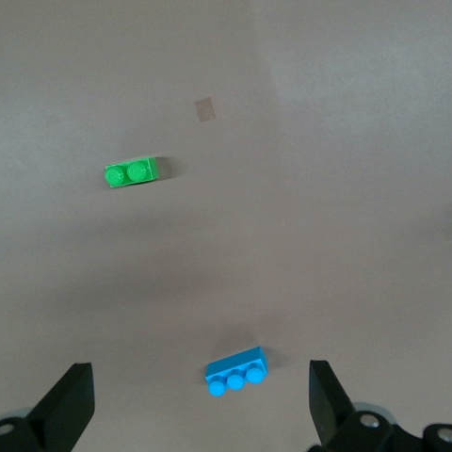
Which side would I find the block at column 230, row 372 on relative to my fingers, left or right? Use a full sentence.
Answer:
Horizontally, the block at column 230, row 372 is offset from the gripper to the right.
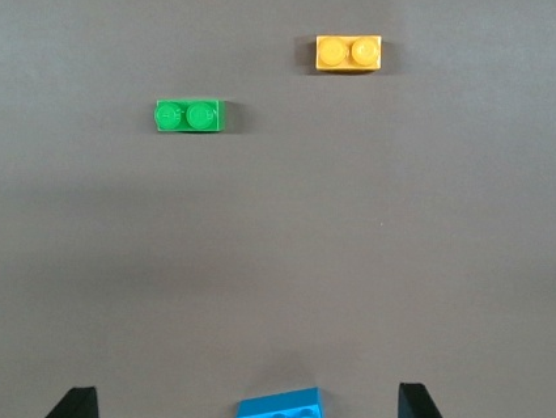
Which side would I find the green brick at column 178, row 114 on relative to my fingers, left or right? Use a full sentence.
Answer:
Horizontally, the green brick at column 178, row 114 is offset from the gripper to the left.
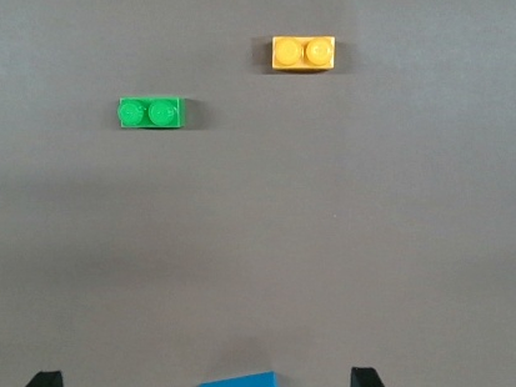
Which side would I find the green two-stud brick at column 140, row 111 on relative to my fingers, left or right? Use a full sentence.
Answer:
Horizontally, the green two-stud brick at column 140, row 111 is offset from the gripper to the left.
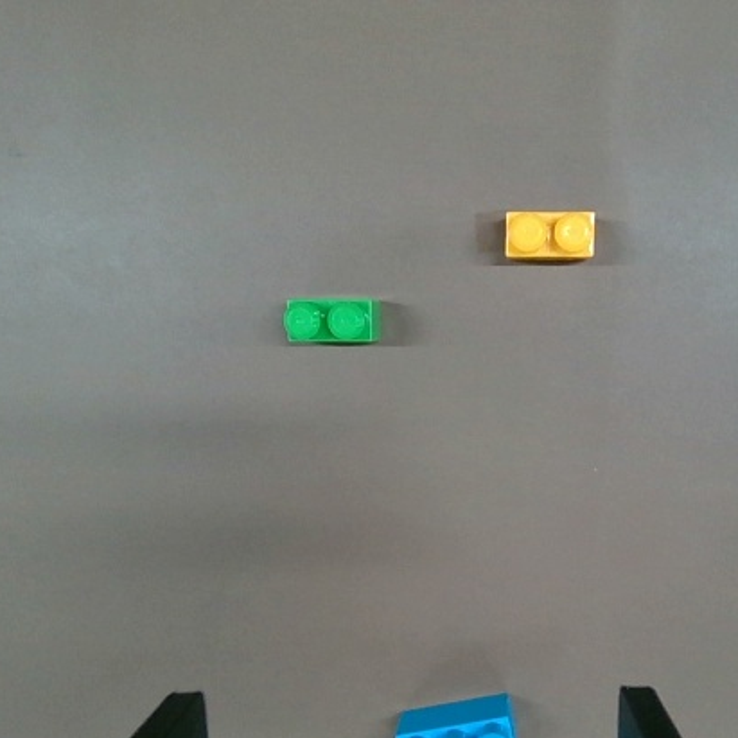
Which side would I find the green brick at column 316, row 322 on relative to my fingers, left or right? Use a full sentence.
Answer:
Horizontally, the green brick at column 316, row 322 is offset from the gripper to the left.
